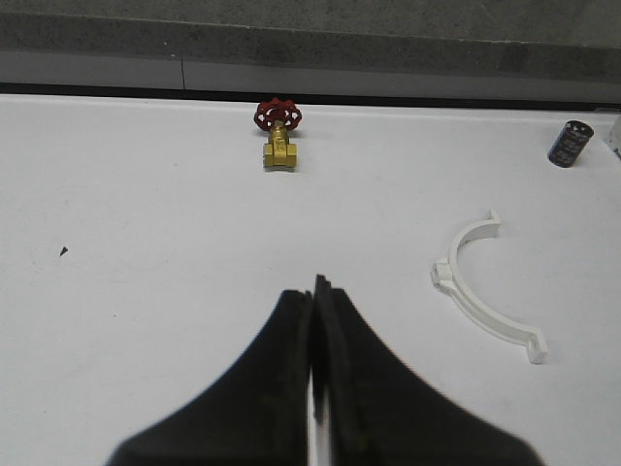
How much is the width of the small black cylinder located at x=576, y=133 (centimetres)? Something like 2.8 cm.
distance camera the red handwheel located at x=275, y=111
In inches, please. The depth is 20.3 in.
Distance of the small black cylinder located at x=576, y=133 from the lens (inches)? Roughly 20.2 in.
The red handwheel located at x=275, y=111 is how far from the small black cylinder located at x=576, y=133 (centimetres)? It comes to 32.4 cm.
